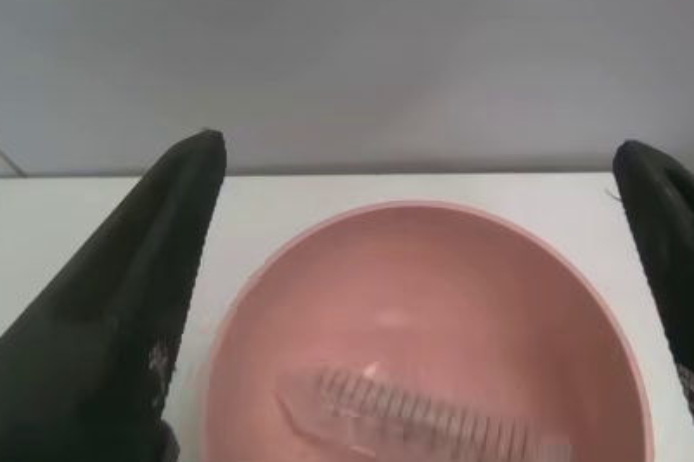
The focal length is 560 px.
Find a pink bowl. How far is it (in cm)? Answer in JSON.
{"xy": [416, 295], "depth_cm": 25.0}
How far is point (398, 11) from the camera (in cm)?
22.5
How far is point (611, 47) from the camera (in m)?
0.247
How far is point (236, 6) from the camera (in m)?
0.220
